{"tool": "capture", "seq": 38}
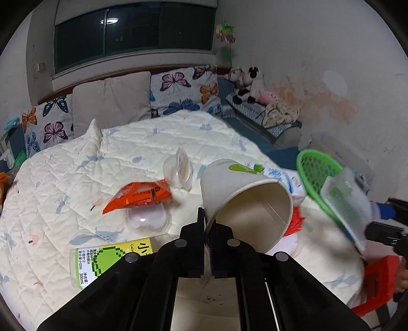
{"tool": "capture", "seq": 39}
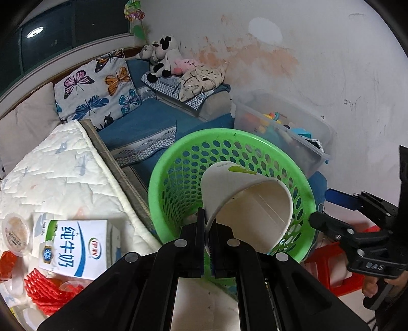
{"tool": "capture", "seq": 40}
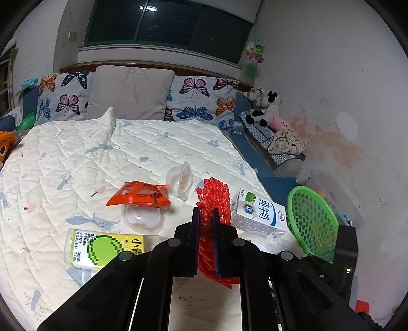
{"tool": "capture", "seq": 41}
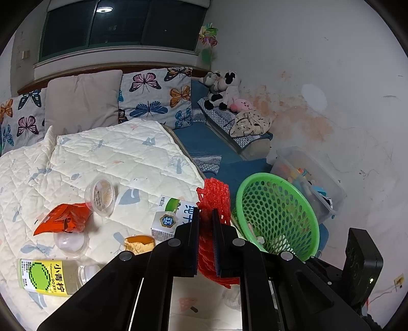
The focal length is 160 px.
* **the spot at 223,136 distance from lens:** 116.1 centimetres
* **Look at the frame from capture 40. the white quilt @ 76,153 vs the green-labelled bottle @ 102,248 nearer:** the green-labelled bottle
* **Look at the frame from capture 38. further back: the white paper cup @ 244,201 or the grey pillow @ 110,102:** the grey pillow
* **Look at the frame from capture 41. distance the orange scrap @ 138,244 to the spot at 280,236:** 44.6 centimetres
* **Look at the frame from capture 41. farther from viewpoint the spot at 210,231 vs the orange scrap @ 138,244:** the orange scrap @ 138,244
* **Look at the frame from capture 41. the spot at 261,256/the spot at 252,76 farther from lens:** the spot at 252,76
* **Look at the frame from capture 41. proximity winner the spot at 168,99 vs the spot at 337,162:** the spot at 337,162
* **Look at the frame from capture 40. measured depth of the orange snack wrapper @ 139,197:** 20.0 centimetres
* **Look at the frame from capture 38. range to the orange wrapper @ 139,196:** 17.7 centimetres
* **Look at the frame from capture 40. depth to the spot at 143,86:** 87.7 centimetres
